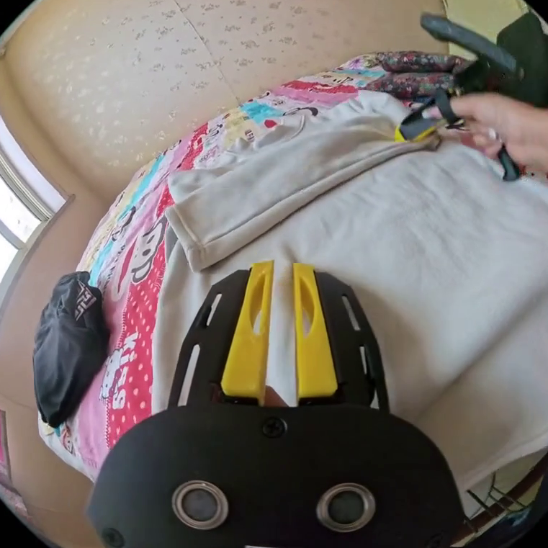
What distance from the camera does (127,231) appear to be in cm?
48.1

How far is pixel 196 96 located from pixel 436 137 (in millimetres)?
1307

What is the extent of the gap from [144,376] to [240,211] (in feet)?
0.678

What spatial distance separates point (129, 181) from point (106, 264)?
1.148m

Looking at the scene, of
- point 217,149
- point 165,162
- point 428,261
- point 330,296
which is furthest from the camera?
point 165,162

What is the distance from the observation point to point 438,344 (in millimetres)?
96

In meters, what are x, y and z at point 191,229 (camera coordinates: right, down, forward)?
(-0.091, -0.049, 0.213)

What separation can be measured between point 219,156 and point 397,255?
465 millimetres

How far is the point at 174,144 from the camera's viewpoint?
104.3 centimetres

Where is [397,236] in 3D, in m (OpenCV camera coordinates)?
(0.102, -0.031, 0.148)

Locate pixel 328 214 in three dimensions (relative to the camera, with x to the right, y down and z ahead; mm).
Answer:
(53, -58, 187)

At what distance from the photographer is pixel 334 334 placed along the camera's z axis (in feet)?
0.262

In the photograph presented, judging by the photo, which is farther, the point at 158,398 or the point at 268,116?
the point at 268,116

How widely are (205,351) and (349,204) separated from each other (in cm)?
18.0

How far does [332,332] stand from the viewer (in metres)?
0.081

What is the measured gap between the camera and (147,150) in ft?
3.454

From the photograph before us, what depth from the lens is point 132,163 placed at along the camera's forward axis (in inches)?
42.50

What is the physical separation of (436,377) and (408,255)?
0.090 metres

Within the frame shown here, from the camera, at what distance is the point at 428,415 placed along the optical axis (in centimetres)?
7.8

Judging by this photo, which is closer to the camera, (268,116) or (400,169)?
(400,169)

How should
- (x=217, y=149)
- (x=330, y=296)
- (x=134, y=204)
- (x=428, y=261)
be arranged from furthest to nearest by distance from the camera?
(x=134, y=204)
(x=217, y=149)
(x=428, y=261)
(x=330, y=296)

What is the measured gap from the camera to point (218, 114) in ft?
3.264

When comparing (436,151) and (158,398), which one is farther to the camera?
(436,151)
